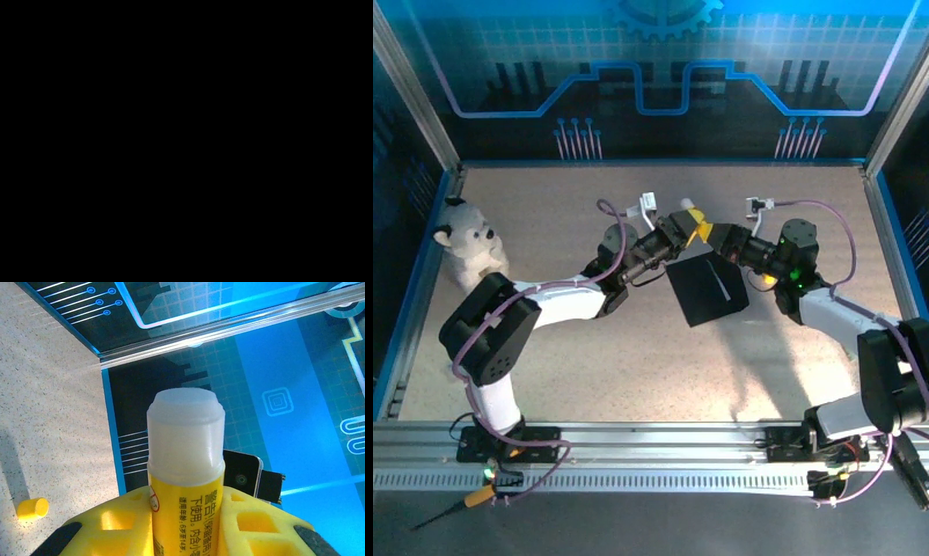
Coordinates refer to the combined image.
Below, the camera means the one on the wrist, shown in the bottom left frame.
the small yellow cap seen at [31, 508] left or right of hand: Left.
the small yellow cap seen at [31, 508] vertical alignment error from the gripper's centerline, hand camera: Down 0.154 m.
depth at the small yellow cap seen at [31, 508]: 0.277 m.
